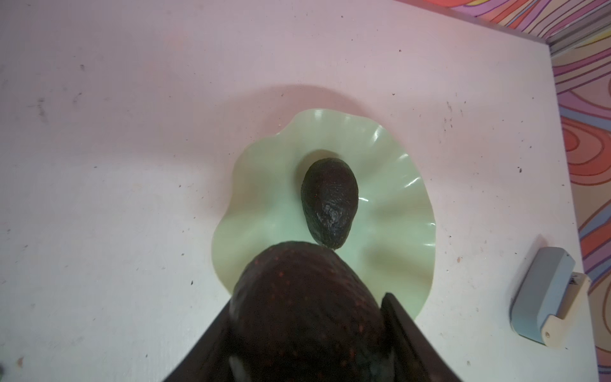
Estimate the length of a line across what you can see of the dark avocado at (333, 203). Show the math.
True span ≈ 5.8 cm
Edges: (302, 203), (357, 203)
Span in pixels = 357 - 302 = 55 px
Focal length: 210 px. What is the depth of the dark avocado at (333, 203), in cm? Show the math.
Distance = focal length · true span / span in pixels = 210 · 5.8 / 55 = 22.1 cm
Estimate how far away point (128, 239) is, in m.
0.20
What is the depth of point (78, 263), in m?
0.19
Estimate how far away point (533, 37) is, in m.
0.45
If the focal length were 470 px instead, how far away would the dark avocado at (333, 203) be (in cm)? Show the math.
Distance = focal length · true span / span in pixels = 470 · 5.8 / 55 = 49.6 cm
